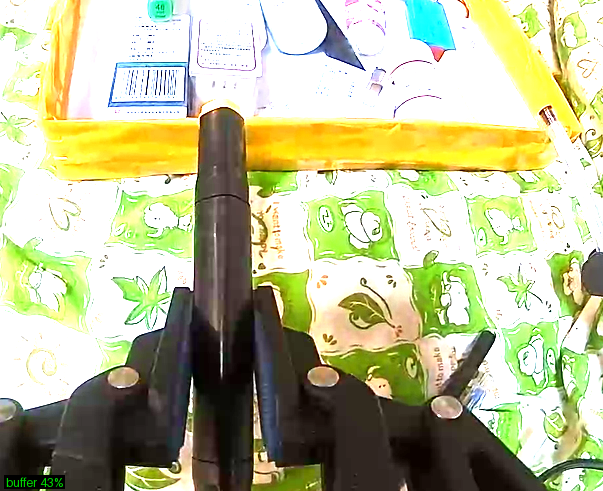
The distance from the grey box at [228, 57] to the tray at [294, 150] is 5.5 cm.
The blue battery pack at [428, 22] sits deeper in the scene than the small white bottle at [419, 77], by 5.7 cm.
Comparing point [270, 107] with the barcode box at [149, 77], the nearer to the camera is the barcode box at [149, 77].
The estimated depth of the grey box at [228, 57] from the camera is 17.4 cm.
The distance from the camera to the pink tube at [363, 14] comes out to 23.7 cm.
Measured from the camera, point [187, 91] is 16.5 cm away.
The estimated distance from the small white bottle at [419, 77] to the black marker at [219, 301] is 16.4 cm.
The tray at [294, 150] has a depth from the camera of 17.8 cm.
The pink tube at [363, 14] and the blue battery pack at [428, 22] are 5.7 cm apart.
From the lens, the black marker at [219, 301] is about 10.6 cm away.
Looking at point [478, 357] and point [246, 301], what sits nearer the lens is point [246, 301].
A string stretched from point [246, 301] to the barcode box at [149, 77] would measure 11.3 cm.
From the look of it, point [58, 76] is 15.0 cm from the camera.
